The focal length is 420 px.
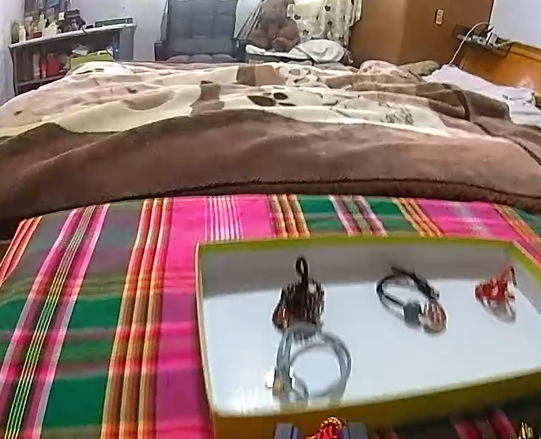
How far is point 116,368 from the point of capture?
0.754 ft

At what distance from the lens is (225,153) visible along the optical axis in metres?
0.752

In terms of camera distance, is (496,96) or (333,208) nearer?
(333,208)

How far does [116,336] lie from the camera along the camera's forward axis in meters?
0.255

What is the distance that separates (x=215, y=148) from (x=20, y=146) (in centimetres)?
37.5

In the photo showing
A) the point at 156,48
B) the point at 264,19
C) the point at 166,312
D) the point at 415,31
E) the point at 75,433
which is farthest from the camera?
the point at 264,19

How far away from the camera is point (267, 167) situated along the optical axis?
745mm

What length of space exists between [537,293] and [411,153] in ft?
1.907

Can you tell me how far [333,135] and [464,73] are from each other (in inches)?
54.97

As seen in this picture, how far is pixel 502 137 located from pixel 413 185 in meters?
0.590

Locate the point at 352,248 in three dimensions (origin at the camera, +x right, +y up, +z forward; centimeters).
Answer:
(6.3, -2.2, 32.3)

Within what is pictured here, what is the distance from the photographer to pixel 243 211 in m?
0.413

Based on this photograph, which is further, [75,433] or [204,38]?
[204,38]

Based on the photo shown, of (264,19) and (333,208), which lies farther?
(264,19)

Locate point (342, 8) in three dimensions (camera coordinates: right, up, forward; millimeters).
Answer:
(434, 1497, 2644)

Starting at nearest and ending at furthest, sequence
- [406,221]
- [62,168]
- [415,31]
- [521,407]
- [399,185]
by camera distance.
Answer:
1. [521,407]
2. [406,221]
3. [62,168]
4. [399,185]
5. [415,31]

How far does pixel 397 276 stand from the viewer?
32.0cm

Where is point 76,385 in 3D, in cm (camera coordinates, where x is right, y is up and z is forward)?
(-11.7, -8.9, 21.6)

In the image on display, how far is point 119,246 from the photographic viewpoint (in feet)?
1.151

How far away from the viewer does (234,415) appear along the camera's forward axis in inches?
6.68

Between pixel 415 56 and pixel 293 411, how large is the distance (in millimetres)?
2367

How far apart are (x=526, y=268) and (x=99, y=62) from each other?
1795 millimetres

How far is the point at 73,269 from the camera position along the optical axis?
1.046 feet
